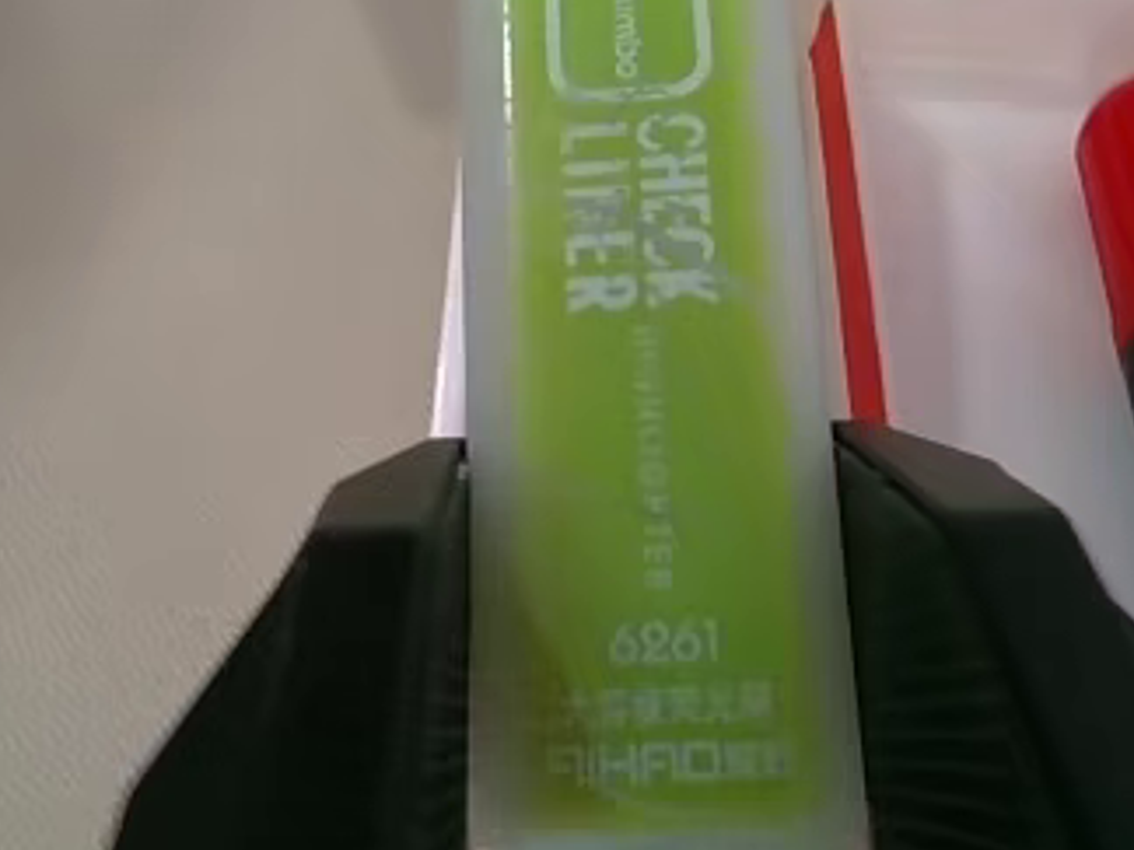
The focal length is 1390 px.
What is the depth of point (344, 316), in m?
0.147
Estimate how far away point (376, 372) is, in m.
0.144
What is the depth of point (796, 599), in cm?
9.0
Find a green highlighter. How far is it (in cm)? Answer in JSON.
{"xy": [642, 208], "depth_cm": 9.7}
